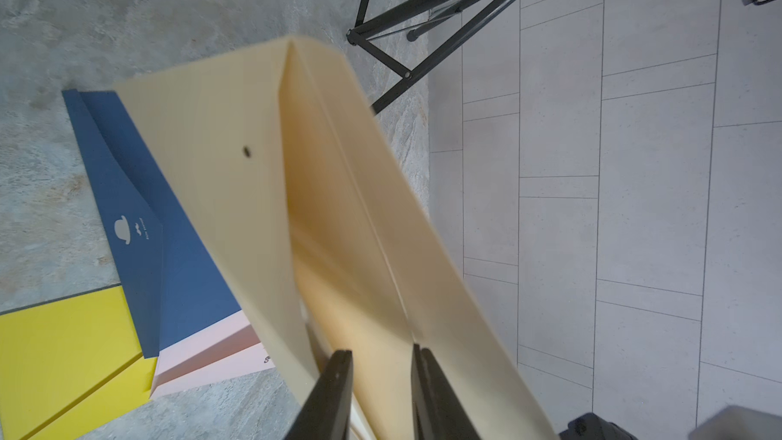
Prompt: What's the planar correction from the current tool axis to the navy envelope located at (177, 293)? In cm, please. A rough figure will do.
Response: Left: 20 cm, down: 12 cm

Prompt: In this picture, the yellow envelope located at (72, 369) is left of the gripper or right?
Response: Left

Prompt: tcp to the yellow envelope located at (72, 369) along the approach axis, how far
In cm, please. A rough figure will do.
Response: Roughly 9 cm

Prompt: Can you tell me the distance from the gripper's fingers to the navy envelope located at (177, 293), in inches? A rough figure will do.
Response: Roughly 11 in

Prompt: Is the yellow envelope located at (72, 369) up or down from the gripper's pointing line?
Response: Down

